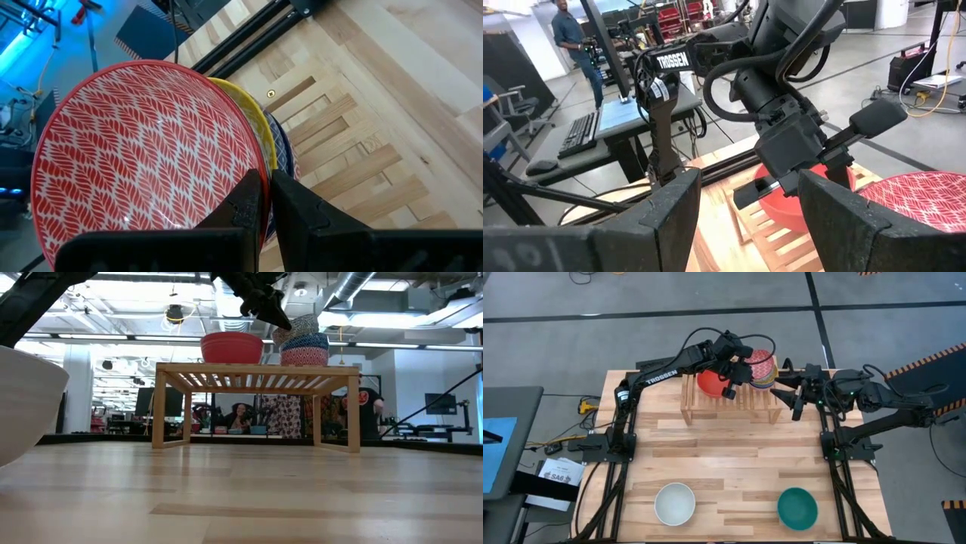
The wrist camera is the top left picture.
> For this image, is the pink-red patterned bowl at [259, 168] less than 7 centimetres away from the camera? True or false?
False
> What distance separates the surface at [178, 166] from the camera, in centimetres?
15.0 centimetres
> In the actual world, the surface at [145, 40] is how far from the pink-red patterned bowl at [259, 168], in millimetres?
2432 millimetres
